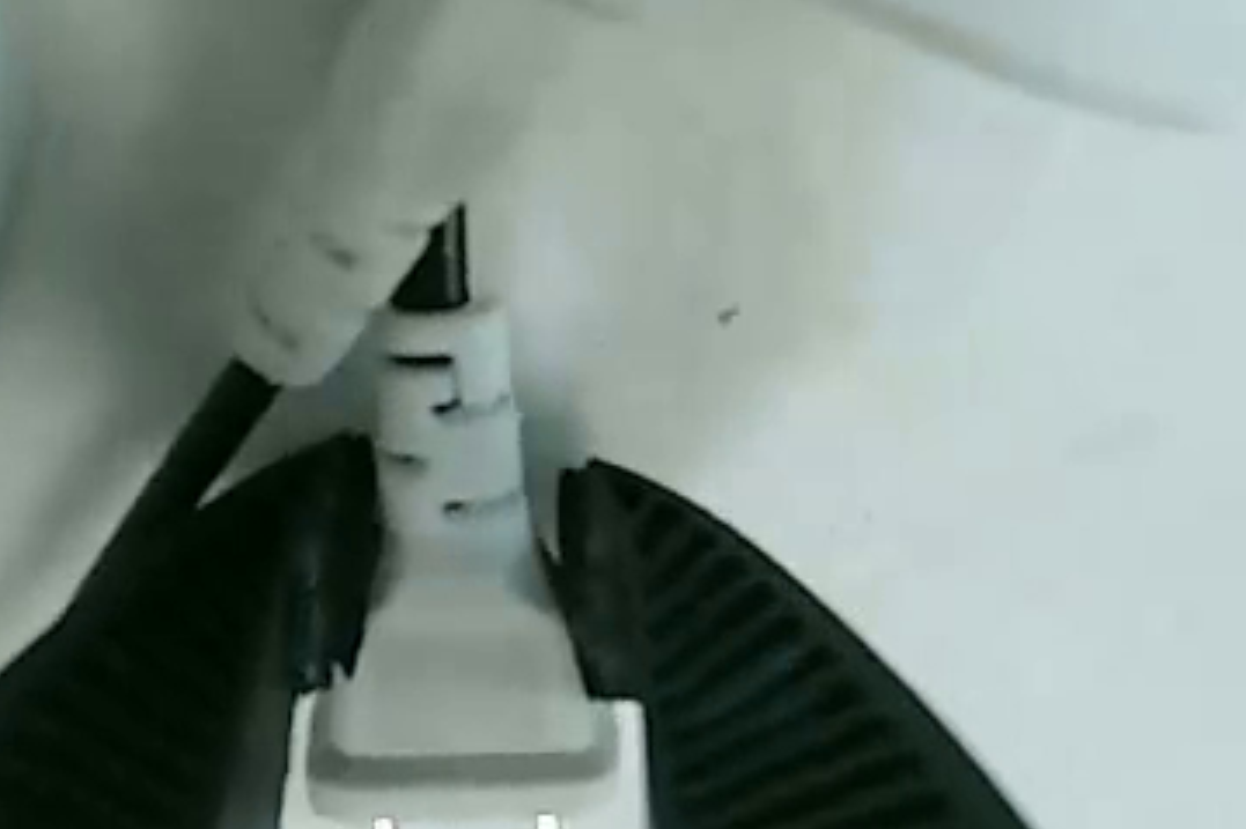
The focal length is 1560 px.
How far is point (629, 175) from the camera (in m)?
0.12
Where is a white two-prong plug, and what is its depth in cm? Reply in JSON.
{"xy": [466, 719], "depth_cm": 11.7}
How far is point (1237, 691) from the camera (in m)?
0.14
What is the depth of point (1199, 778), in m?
0.15
